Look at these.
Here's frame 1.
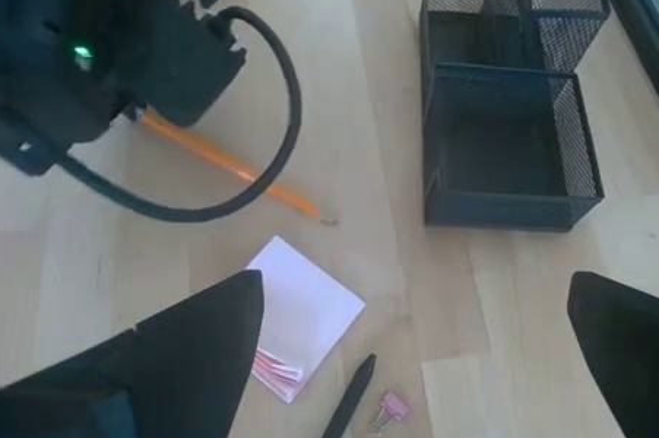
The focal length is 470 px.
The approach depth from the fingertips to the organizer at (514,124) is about 0.28m.
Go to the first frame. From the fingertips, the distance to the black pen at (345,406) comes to 0.19m.
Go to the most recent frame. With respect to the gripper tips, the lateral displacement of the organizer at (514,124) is 0.11m to the right.
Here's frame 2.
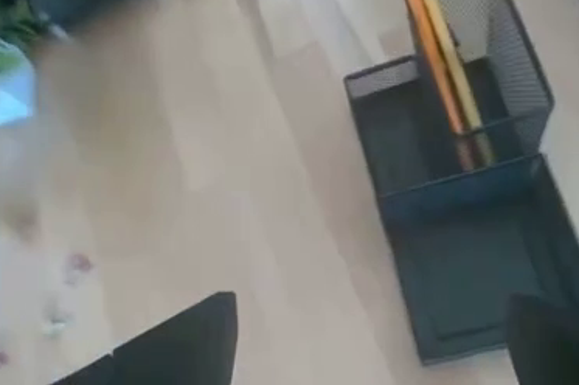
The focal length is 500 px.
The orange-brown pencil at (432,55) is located 0.23m from the end effector's fingertips.
